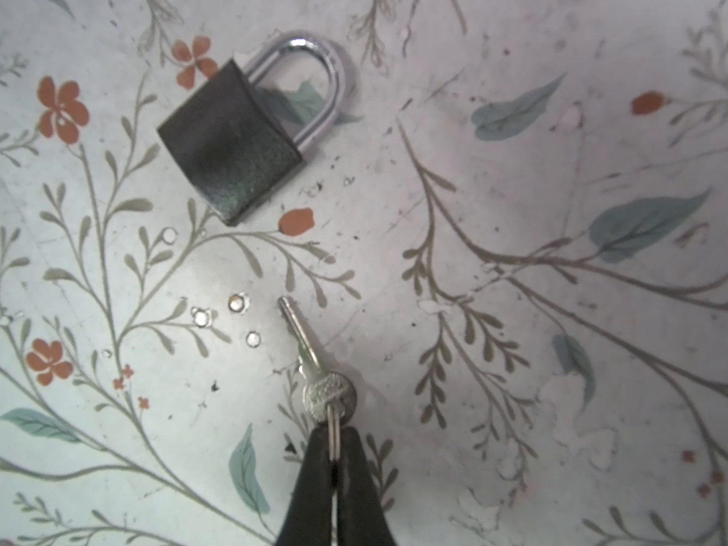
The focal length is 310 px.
**In this picture, how far from the camera is the point at (94, 347)? In mm, please.**
96 mm.

**depth of the point at (74, 127)
In mm, please.**
90 mm.

**How far back from the lens is the point at (543, 509)? In mm, please.**
102 mm.

**What's the range from the camera to the point at (467, 154)? In mm, please.**
92 mm.

**How far off is the point at (582, 357) from whoever took this picture? In mm, please.**
97 mm.

**How far away from the viewer does the point at (654, 157) sit? In mm, please.**
92 mm.

**how far away is the point at (594, 222) from the camera in this shot
In mm, please.**
94 mm.

